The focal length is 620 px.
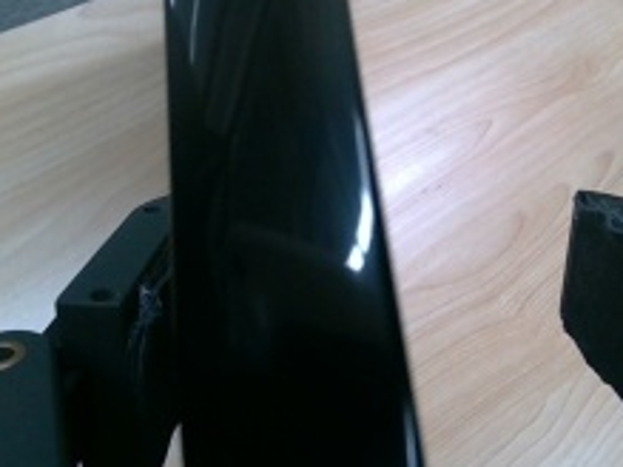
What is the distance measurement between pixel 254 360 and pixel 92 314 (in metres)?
0.020

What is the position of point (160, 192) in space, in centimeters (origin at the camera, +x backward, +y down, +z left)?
(-33.9, -2.3, 8.2)

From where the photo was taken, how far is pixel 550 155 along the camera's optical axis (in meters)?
0.407

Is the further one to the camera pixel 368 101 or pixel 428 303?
pixel 368 101

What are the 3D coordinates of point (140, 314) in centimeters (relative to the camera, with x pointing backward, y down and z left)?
(-7.7, 1.0, 2.1)

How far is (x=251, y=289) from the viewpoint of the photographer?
0.228 feet

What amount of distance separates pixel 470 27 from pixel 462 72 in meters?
0.041

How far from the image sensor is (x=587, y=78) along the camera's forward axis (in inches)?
17.22

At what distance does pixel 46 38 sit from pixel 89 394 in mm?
334

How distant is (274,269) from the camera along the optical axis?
70 millimetres

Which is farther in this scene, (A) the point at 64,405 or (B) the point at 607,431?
(B) the point at 607,431

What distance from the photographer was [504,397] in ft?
1.127

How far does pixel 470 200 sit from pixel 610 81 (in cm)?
16.1

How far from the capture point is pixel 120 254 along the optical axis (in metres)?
0.084

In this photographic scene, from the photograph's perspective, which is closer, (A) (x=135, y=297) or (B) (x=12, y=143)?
(A) (x=135, y=297)

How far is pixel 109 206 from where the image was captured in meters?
0.330

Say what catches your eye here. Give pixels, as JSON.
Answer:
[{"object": "glossy black flat board", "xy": [274, 237]}]

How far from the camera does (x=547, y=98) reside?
42.2 cm
